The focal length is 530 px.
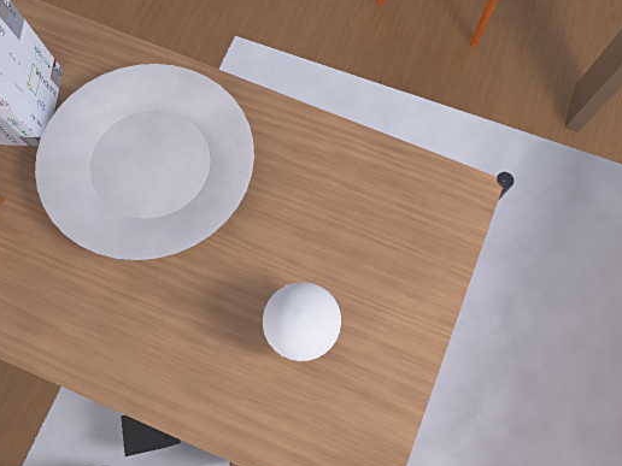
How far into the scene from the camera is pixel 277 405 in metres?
0.390

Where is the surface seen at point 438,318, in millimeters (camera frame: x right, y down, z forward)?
(100, 67, 409)

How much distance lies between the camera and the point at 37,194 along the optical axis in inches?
17.47

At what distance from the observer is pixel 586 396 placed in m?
0.939

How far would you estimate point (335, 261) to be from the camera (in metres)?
0.424

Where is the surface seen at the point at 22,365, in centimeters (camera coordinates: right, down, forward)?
(-21.5, 9.9, 40.1)

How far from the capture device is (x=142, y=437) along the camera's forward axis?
0.839m

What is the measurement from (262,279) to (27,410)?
4.734 feet

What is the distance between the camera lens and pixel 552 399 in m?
0.939

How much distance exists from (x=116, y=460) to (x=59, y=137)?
680 mm

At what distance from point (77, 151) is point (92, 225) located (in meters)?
0.069

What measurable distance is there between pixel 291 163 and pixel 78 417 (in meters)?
0.735

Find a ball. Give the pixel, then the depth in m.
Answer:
(301, 320), 0.353 m

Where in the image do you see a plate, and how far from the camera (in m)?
(145,161), 0.448 m

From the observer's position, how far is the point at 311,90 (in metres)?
1.140

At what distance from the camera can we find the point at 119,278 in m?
0.421
